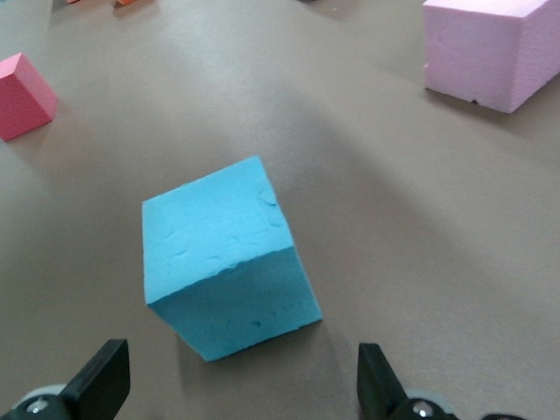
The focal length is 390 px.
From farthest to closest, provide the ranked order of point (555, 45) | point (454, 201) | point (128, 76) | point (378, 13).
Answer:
point (128, 76)
point (378, 13)
point (555, 45)
point (454, 201)

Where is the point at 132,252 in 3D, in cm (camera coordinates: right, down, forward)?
(-9.6, 2.8, 25.3)

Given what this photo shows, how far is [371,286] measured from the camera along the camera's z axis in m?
0.19

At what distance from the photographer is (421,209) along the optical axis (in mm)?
214

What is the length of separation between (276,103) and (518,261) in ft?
0.70

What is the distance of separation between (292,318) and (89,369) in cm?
8.6

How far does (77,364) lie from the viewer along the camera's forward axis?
0.679 feet

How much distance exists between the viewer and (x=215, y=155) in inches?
11.75

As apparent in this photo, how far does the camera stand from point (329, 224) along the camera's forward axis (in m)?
0.23

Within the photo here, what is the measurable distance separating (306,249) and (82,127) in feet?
0.99

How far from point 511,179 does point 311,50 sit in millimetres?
227

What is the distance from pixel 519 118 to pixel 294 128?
0.15m

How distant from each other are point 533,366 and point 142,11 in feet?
2.19

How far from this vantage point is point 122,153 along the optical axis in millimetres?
339

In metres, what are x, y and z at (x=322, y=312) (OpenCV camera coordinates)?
(0.020, 0.050, 0.190)

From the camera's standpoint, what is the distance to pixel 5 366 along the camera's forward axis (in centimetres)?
21.9

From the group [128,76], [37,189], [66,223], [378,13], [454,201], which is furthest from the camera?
[128,76]

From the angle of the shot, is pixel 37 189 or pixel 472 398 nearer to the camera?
pixel 472 398

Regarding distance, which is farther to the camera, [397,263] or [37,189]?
[37,189]

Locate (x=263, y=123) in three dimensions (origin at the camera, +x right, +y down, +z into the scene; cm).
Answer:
(-1.3, -6.9, 31.0)

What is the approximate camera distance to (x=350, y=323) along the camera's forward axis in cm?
18.2

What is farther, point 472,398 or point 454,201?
point 454,201

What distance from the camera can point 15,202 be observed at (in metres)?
0.34
